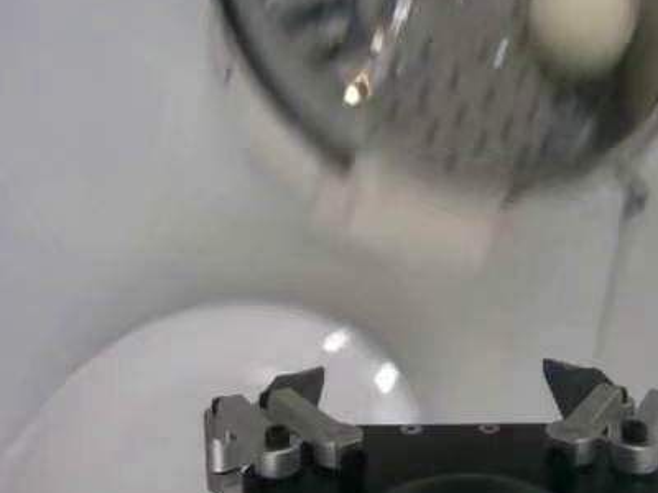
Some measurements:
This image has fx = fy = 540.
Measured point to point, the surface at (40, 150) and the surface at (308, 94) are 9 inches apart.
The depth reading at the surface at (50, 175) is 17 inches.
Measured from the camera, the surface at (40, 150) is 17 inches away.
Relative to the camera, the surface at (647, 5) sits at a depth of 13 inches.
